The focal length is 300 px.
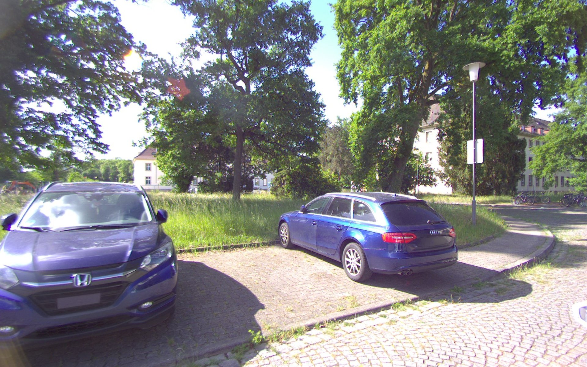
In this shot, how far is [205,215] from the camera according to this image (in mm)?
8730

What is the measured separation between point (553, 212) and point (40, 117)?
35137 mm

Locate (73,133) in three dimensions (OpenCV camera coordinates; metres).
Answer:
(-18.52, -4.21, 25.12)

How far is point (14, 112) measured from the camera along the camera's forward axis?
2386 centimetres

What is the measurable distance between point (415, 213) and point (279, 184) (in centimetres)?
2812

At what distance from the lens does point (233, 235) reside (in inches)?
313

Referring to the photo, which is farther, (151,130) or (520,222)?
(151,130)

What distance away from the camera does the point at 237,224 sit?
27.6 feet

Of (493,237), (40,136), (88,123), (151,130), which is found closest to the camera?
(493,237)

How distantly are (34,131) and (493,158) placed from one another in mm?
44686

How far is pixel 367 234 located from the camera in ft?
15.9

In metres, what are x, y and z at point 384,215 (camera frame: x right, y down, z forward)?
(1.41, 0.45, 4.78)

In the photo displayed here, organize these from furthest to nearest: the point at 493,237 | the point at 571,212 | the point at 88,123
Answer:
the point at 88,123
the point at 571,212
the point at 493,237

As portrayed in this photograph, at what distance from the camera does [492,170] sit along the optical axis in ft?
113

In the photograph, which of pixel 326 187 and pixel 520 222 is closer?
pixel 520 222

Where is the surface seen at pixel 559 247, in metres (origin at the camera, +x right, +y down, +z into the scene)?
(6.66, 1.51, 7.59)

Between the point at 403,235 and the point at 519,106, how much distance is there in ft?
83.4

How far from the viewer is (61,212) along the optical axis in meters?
4.93

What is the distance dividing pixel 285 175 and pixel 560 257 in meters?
24.7

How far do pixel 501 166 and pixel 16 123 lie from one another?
146 feet

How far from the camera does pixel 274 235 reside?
8307 mm

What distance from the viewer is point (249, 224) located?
862 centimetres

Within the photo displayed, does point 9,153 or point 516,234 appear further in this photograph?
point 9,153
